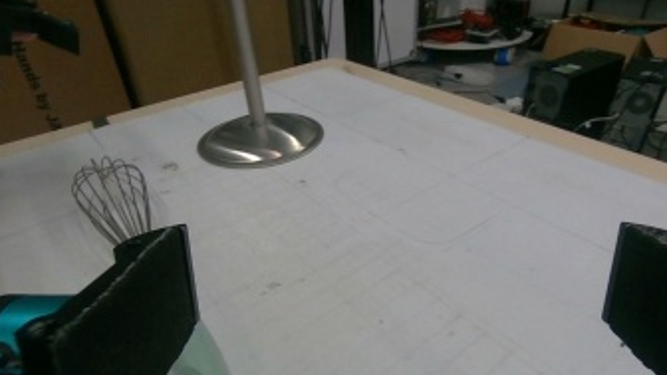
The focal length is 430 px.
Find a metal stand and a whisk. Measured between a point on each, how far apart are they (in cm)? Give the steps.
Metal stand: at (261, 139), depth ≈ 49.3 cm
Whisk: at (110, 181), depth ≈ 44.8 cm
Gap in the image plane ≈ 15.7 cm
Depth gap = 49.3 − 44.8 = 4.5 cm
Total distance = √(gap in the image plane² + depth gap²) = √(15.7² + 4.5²) = 16.3 cm
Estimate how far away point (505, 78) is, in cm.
253.1
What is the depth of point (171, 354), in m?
0.08
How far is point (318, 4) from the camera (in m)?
1.42
